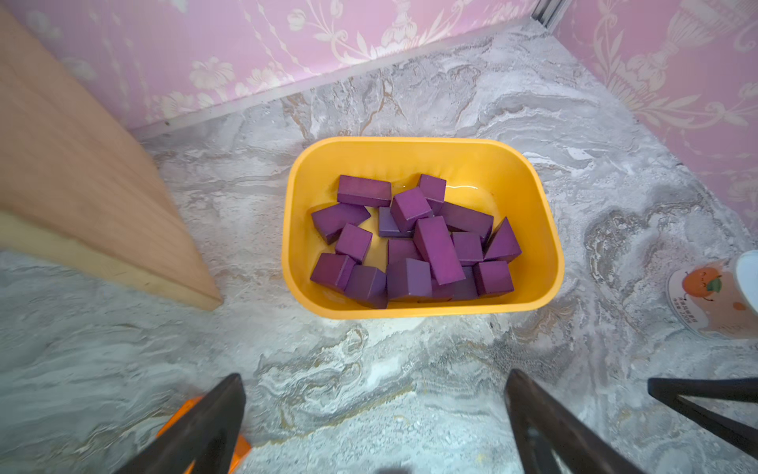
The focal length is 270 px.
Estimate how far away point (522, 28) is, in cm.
47.2
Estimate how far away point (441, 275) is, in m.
0.245
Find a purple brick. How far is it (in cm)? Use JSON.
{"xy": [432, 241], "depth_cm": 25.9}
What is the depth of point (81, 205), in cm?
13.6
